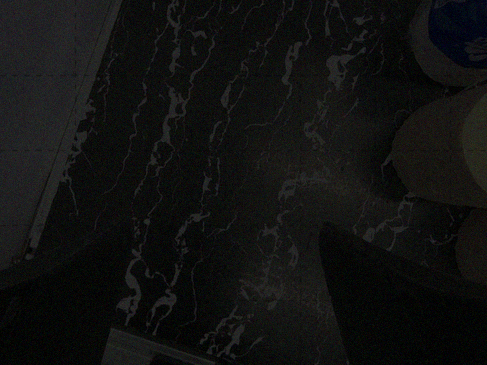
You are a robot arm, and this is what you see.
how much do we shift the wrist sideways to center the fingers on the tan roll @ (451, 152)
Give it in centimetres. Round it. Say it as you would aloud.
nineteen centimetres to the right
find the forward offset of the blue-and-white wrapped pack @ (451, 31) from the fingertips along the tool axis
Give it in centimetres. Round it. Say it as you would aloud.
twenty-one centimetres
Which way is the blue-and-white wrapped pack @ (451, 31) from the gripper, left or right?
right
